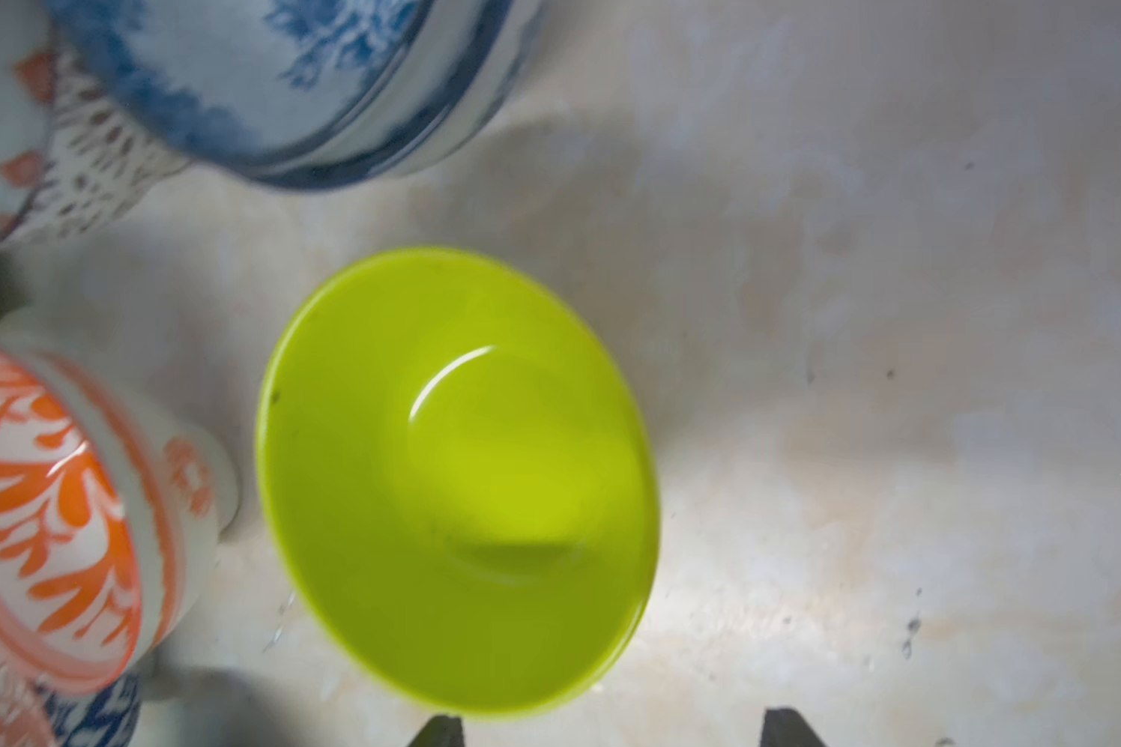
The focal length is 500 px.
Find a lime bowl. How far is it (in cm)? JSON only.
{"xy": [458, 468], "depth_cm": 16.4}
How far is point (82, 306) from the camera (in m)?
0.223
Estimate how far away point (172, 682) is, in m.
0.265
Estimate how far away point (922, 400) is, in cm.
13.4
